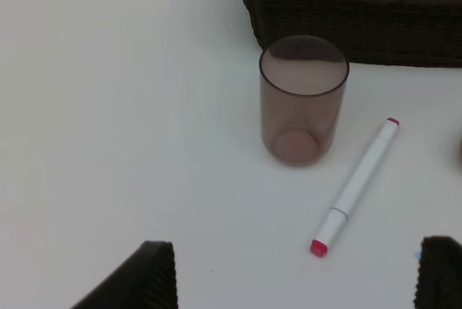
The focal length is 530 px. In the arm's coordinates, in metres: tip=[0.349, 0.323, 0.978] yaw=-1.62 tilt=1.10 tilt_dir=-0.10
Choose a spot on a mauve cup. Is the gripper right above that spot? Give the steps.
Mauve cup: pixel (303, 98)
Spot straight below the gripper: below the picture
Gap right in the picture ≈ 0.033 m
Gap up in the picture ≈ 0.213 m
Picture right, in the arm's axes = (cos(yaw), sin(yaw)) = (cos(-1.62), sin(-1.62)) = (-0.049, -0.999)
Picture up, in the arm's axes = (-sin(yaw), cos(yaw)) = (0.999, -0.049)
Move = gap right * picture right + gap up * picture up = 0.033 * (-0.049, -0.999) + 0.213 * (0.999, -0.049) = (0.211, -0.043) m
Goal = tip + move = (0.349, 0.323) + (0.211, -0.043) = (0.560, 0.280) m
Length of the move = sqrt(0.211^2 + (-0.043)^2) = 0.215 m
Lined up (within 0.02 m)? 0.215 >= 0.02, so no
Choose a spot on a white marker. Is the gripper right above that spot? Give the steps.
White marker: pixel (358, 184)
Spot straight below the gripper: below the picture
Gap right in the picture ≈ 0.089 m
Gap up in the picture ≈ 0.196 m
Picture right, in the arm's axes = (cos(yaw), sin(yaw)) = (cos(-1.62), sin(-1.62)) = (-0.049, -0.999)
Picture up, in the arm's axes = (-sin(yaw), cos(yaw)) = (0.999, -0.049)
Move = gap right * picture right + gap up * picture up = 0.089 * (-0.049, -0.999) + 0.196 * (0.999, -0.049) = (0.191, -0.099) m
Goal = tip + move = (0.349, 0.323) + (0.191, -0.099) = (0.540, 0.224) m
Length of the move = sqrt(0.191^2 + (-0.099)^2) = 0.215 m
Lined up (within 0.02 m)? 0.215 >= 0.02, so no
